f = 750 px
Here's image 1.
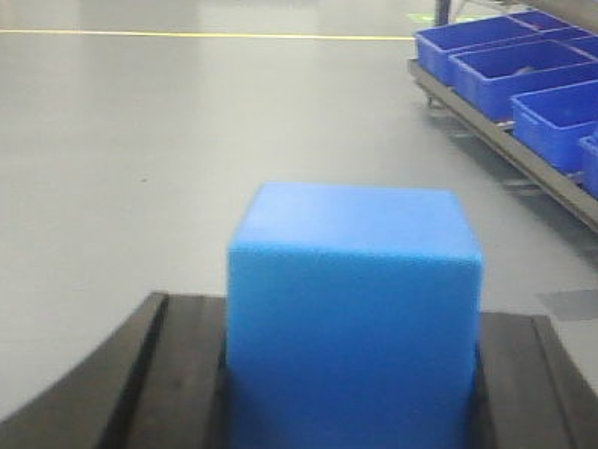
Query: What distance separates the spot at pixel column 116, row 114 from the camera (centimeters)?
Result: 309.9 centimetres from the camera.
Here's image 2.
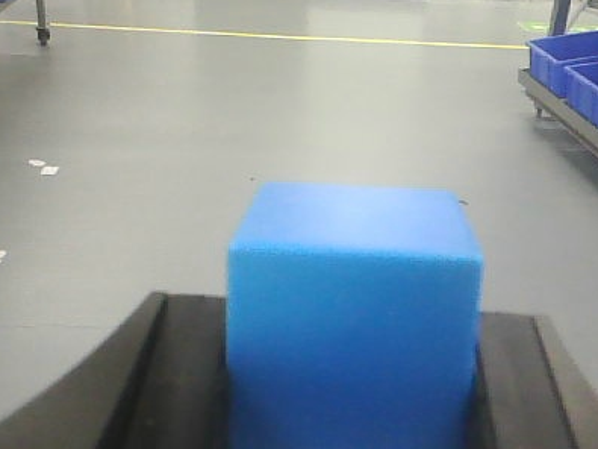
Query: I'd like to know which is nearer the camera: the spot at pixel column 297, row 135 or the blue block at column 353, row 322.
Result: The blue block at column 353, row 322 is nearer.
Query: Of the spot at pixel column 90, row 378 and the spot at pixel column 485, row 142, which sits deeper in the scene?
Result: the spot at pixel column 485, row 142
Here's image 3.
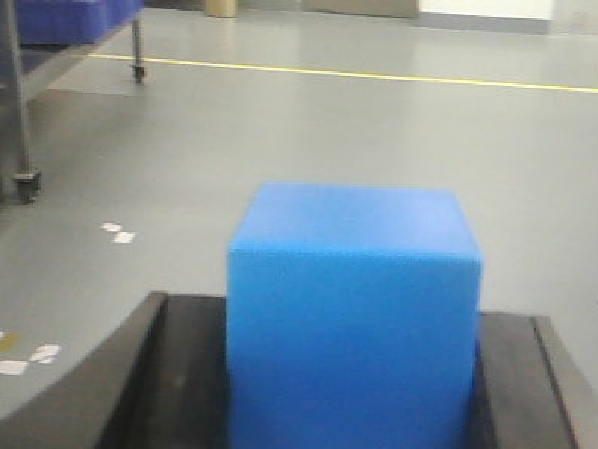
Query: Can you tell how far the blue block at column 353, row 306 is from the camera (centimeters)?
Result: The camera is 9.7 centimetres from the blue block at column 353, row 306.
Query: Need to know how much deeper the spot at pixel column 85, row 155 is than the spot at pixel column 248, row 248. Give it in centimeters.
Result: The spot at pixel column 85, row 155 is 279.9 centimetres farther back.
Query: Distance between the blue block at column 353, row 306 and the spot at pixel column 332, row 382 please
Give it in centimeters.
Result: Close to 1.2 centimetres.
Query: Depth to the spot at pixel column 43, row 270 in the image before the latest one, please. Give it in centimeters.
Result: Approximately 203.3 centimetres.
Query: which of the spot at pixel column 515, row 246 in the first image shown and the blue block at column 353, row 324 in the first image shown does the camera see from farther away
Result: The farther one is the spot at pixel column 515, row 246 in the first image shown.
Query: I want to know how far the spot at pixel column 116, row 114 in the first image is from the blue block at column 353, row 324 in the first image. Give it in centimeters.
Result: 312.8 centimetres
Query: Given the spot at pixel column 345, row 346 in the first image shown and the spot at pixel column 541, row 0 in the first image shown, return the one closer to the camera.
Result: The nearer one is the spot at pixel column 345, row 346 in the first image shown.
